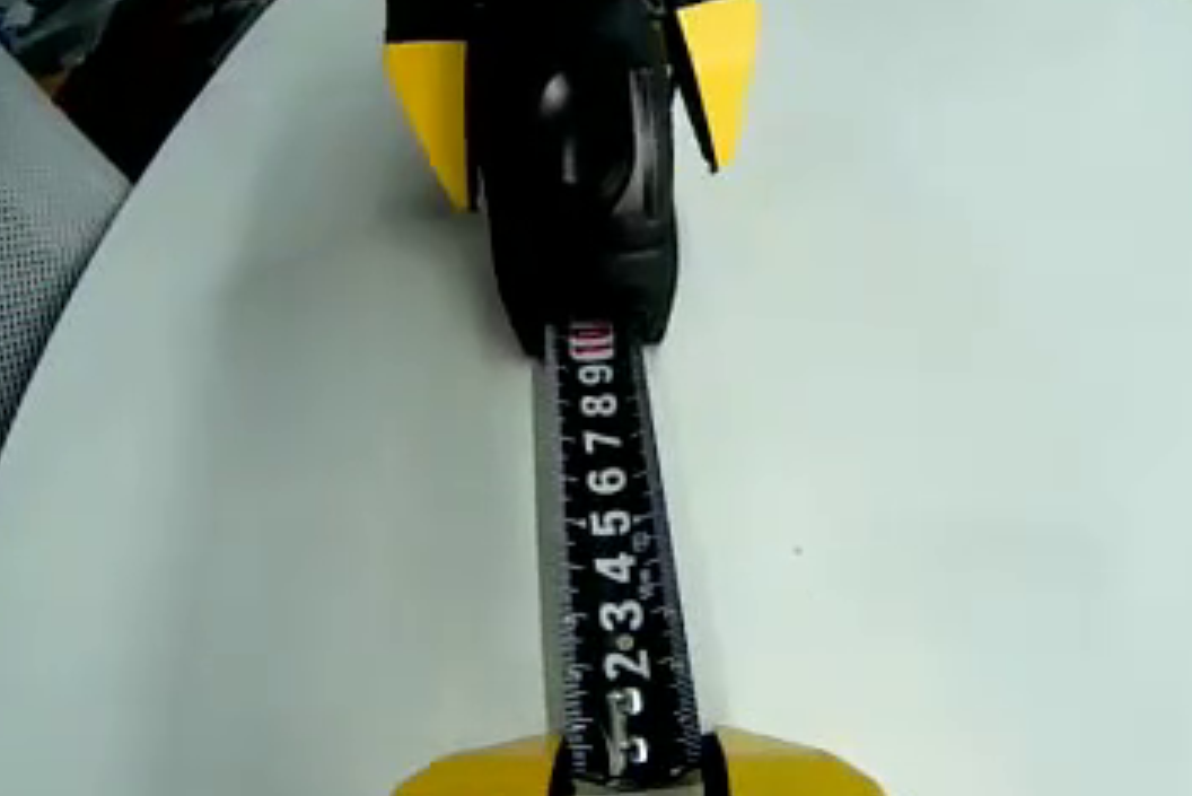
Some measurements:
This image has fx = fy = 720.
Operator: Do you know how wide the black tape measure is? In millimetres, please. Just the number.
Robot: 22
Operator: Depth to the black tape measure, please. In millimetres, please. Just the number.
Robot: 130
